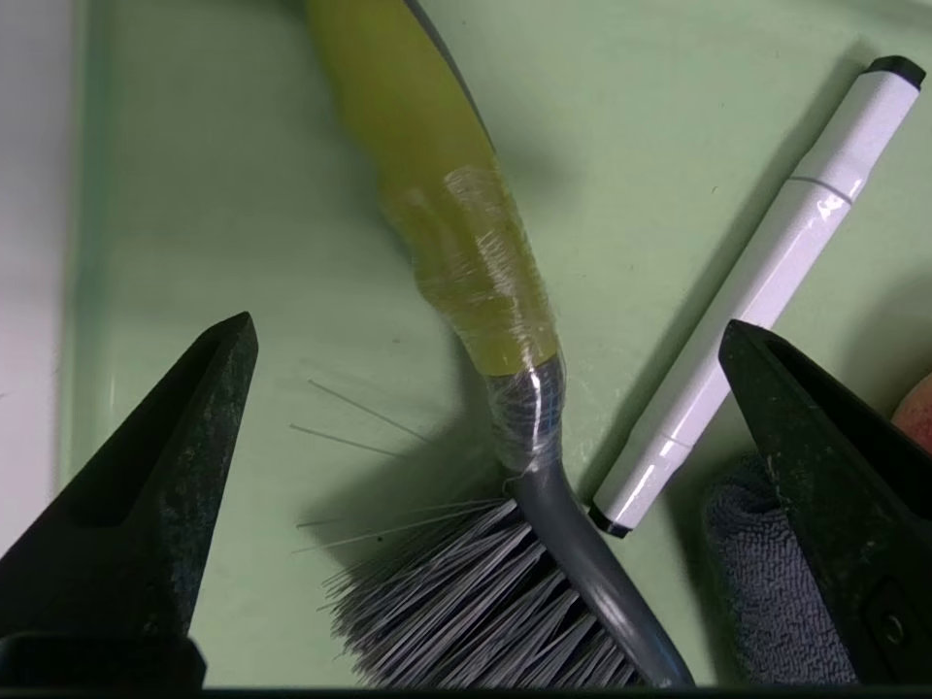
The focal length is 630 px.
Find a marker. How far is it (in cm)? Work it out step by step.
Location: (779, 273)
Opposite edges: (728, 276), (782, 311)
Apparent size = √((782 - 728)² + (311 - 276)²) = 64 px
Real size ≈ 1.8 cm
Distance = focal length × real size / apparent size = 630 × 1.8 / 64 = 17.7 cm
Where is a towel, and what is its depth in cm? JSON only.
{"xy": [765, 582], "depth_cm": 17.6}
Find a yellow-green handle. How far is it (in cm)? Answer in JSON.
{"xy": [448, 215], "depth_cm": 14.0}
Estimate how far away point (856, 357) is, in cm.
20.6
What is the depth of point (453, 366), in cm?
18.5
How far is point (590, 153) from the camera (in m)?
0.171
